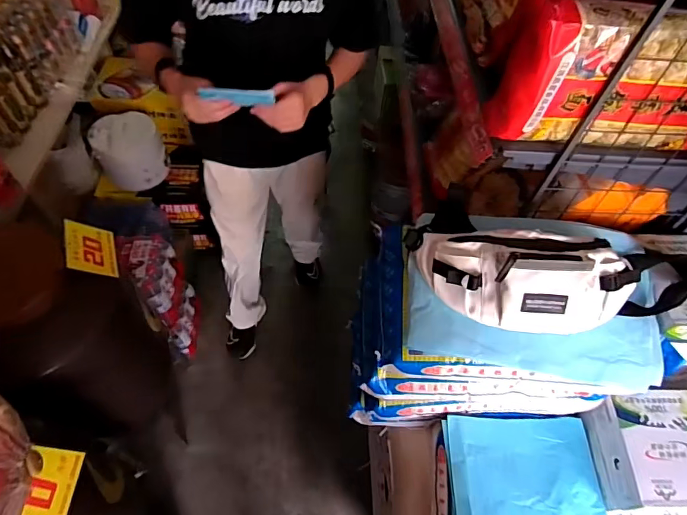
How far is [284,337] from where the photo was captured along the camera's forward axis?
1.830 metres

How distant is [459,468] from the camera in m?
0.796

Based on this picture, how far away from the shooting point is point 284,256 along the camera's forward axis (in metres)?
2.041

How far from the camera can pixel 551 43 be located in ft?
1.747

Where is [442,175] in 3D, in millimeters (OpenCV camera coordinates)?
(234, -194, 1062)

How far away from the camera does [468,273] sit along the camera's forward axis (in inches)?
26.62

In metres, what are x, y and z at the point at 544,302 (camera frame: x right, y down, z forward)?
(0.290, 0.066, 0.637)

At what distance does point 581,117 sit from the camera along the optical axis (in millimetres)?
625

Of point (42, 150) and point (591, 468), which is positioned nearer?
point (591, 468)

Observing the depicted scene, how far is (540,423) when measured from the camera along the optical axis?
0.878 metres

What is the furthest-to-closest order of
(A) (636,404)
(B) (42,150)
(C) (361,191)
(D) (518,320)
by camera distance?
(C) (361,191) → (B) (42,150) → (A) (636,404) → (D) (518,320)

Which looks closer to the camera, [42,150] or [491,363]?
[491,363]

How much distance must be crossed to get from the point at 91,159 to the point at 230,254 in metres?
0.713

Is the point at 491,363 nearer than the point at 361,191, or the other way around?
the point at 491,363

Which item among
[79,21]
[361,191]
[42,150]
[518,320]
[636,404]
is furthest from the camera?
[361,191]

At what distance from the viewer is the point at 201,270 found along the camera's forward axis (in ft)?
6.618

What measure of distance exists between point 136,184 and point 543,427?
153.4 cm

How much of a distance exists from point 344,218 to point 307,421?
1182mm

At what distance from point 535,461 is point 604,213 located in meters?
0.480

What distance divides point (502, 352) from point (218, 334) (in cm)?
139.5

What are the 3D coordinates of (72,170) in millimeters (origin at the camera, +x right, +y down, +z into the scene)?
(-995, -317, 1652)

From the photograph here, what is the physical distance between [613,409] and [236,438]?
130.2cm

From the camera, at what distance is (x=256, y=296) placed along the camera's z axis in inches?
68.63
